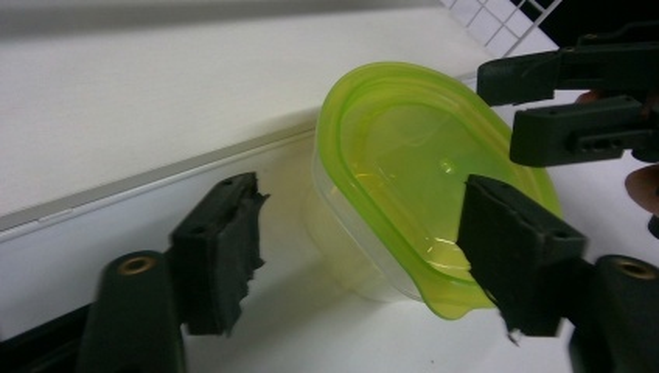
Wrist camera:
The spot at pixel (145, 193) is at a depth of 139 mm.
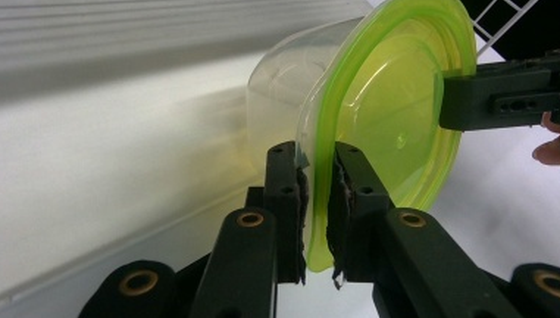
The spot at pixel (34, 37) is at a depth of 157 mm.
